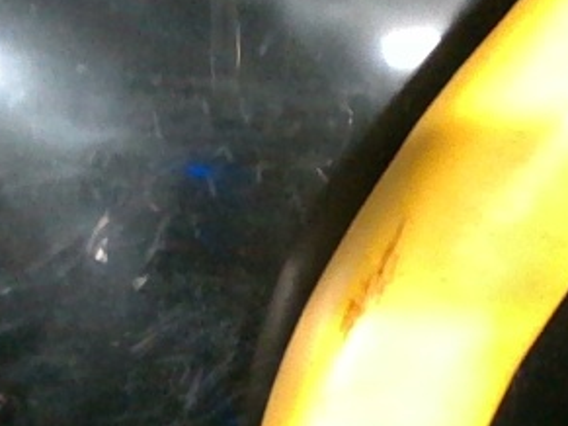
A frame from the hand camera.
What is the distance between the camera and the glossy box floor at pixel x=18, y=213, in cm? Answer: approximately 15.3 cm
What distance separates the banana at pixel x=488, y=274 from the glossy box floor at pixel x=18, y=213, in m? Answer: approximately 0.090 m
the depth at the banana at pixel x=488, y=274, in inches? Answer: approximately 4.8 in
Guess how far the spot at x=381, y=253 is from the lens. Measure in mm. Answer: approximately 127 mm
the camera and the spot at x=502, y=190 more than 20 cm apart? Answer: no
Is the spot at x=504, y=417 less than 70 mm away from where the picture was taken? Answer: no
